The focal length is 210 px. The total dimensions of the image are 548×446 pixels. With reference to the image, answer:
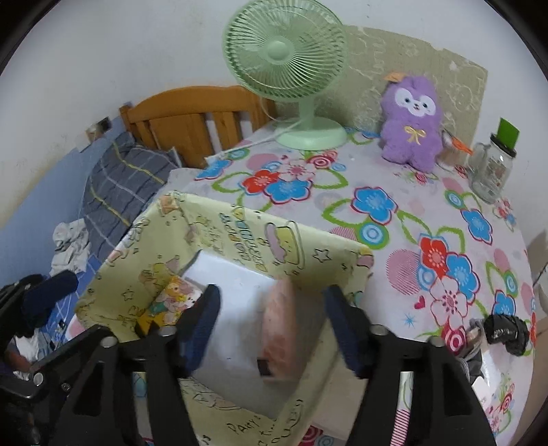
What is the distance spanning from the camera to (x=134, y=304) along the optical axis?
17.3 cm

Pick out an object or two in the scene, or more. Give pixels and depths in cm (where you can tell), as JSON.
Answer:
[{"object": "table", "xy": [411, 213], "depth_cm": 27.4}, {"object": "pink pack", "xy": [279, 329]}]

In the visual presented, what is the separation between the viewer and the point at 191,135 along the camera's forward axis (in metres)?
0.755

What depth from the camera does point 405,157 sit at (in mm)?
340

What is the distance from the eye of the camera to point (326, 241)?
0.143 m

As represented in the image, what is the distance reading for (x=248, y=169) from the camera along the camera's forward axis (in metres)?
0.380

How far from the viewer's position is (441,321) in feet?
0.549

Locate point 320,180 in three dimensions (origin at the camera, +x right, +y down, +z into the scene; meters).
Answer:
(0.080, -0.091, 0.339)

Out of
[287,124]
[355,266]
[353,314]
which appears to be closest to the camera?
[353,314]

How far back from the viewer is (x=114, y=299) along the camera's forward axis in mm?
152

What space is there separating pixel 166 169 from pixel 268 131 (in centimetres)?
52.8

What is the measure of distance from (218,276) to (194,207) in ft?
0.279

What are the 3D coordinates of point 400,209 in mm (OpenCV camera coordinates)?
(197, -39, 280)

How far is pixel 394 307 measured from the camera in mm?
192

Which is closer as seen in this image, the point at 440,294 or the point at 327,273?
the point at 327,273

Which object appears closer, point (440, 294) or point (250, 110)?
point (440, 294)

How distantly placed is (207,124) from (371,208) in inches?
27.29

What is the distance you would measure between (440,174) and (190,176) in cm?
61.9
